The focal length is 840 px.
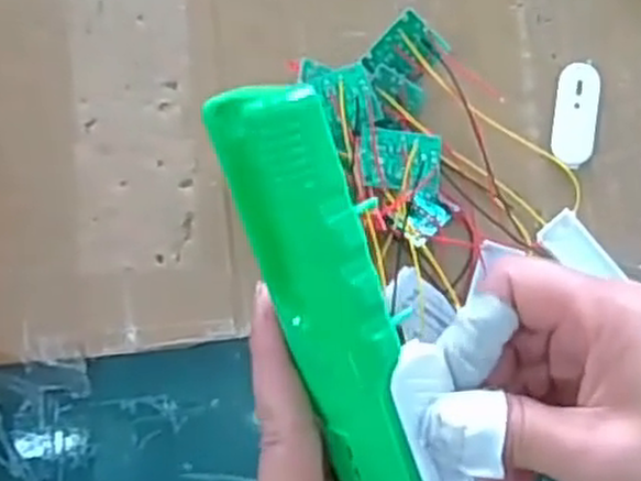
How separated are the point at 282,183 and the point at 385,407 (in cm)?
6.9

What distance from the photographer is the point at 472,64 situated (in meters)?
0.399

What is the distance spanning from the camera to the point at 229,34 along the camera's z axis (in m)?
0.419

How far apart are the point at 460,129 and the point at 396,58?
0.044 m

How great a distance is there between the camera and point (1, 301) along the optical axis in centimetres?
41.8

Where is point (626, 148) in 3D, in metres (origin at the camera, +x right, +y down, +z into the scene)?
(0.146, -0.045, 0.380)

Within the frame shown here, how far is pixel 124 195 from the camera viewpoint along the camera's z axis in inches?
16.27

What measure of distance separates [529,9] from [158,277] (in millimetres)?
213

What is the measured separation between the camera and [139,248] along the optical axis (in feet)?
1.340

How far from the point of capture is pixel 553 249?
14.65 inches

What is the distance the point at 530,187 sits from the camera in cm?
38.3

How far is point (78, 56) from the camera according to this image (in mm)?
429

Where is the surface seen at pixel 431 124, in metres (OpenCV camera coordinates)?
(0.053, -0.053, 0.385)

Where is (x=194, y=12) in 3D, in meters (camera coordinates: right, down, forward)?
(-0.052, -0.105, 0.426)

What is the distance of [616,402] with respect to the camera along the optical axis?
222mm
